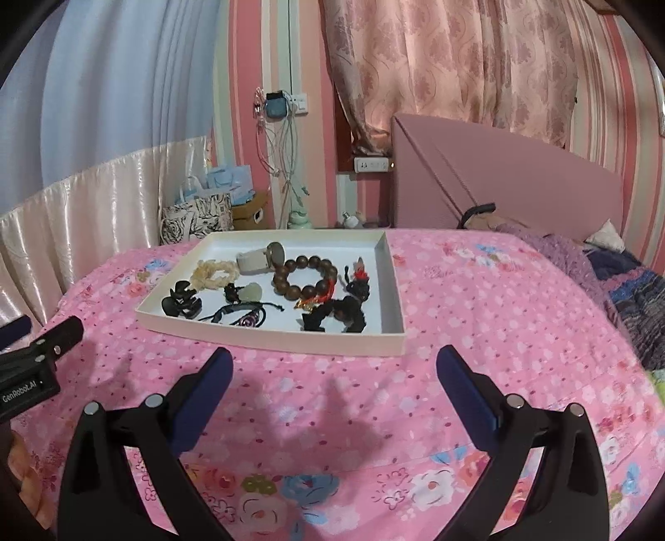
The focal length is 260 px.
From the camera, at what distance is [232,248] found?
45.4 cm

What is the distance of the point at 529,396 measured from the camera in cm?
17.1

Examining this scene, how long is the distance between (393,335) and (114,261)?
0.610m

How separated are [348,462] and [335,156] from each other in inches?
41.50

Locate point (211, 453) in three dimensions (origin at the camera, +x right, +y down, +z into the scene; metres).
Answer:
(-0.098, 0.145, 0.151)

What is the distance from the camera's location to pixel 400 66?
0.744 metres

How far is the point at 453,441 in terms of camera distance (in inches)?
6.12

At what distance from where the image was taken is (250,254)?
369 mm

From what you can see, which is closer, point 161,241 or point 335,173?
point 161,241

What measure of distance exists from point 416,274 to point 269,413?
26.9 cm

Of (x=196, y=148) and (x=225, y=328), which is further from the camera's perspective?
(x=196, y=148)

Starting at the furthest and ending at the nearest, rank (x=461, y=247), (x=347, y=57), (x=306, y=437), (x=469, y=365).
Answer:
(x=347, y=57), (x=461, y=247), (x=469, y=365), (x=306, y=437)

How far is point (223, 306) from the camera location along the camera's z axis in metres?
0.307

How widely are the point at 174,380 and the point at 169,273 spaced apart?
0.594ft

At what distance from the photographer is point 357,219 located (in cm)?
106.4

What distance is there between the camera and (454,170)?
911mm

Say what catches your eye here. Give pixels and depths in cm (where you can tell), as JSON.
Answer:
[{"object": "black-and-red tassel charm", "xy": [357, 286], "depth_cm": 31.7}, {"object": "shallow white tray", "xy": [266, 339], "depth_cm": 24.3}, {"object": "cardboard box", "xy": [249, 214], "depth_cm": 86.7}, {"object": "pink headboard", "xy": [499, 179], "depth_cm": 91.8}, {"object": "brown bead bracelet", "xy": [306, 278]}]

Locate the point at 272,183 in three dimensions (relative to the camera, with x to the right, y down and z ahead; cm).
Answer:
(-26.3, -39.1, 105.1)
